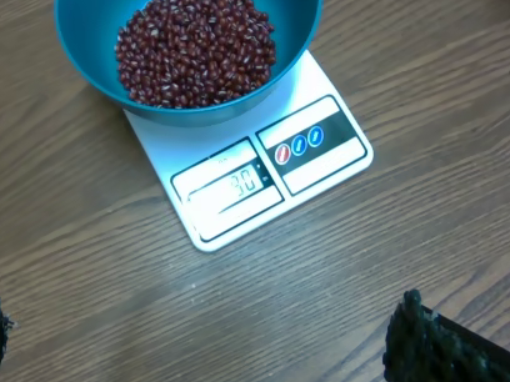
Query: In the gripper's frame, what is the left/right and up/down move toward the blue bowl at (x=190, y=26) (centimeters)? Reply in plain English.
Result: To line the gripper up with the blue bowl at (x=190, y=26) in its own frame, it should move 0.9 centimeters to the left and 3.9 centimeters up.
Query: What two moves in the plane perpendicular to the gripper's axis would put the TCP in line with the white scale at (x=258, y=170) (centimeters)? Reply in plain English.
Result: Move 4.1 centimeters to the right and 5.7 centimeters down.
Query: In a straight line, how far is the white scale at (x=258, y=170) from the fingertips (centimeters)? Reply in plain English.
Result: 21.5 centimeters, roughly.
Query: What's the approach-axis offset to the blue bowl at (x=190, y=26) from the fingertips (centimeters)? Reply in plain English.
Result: Looks like 25.3 centimeters.
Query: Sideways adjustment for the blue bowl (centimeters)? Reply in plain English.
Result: 0.9 centimeters to the left, more or less.
